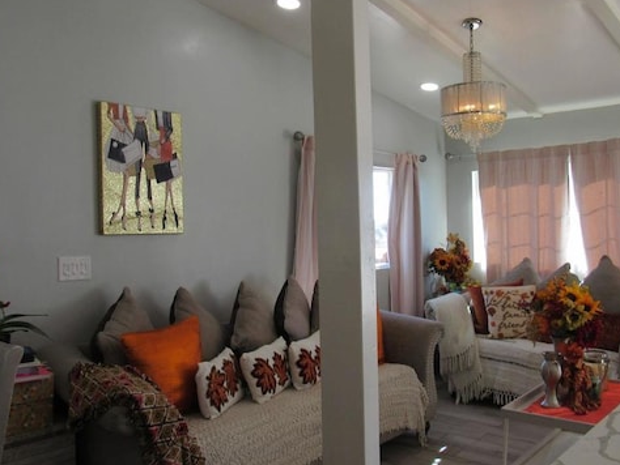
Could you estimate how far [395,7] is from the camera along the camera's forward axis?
319 centimetres

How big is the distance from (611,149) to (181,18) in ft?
11.3

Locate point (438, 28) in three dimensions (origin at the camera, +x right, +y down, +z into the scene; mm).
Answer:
(809, -1282, 3511)

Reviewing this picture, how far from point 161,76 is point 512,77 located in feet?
8.31

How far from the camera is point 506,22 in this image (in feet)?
10.8

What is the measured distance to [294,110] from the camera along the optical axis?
3954 millimetres

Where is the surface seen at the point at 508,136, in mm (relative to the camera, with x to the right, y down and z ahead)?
(1832, -888, 5130)

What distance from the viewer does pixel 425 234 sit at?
522 cm

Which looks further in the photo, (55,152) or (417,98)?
(417,98)

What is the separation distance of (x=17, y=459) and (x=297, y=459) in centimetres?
113

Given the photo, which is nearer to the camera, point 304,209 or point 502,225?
point 304,209

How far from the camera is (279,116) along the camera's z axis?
3.85 metres

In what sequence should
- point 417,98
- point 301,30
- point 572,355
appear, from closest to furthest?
point 572,355 → point 301,30 → point 417,98

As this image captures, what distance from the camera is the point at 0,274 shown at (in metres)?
2.62

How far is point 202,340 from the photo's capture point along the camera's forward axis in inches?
117

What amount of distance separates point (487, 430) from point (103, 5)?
3.27m

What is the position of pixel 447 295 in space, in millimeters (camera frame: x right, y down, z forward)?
(1020, 469, 4115)

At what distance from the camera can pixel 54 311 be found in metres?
2.78

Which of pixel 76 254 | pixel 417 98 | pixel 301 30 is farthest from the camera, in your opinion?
pixel 417 98

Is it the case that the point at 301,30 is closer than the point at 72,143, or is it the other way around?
the point at 72,143

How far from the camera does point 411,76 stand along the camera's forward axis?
4.35 meters

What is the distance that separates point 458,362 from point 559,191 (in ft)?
6.08

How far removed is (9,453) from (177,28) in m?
2.32
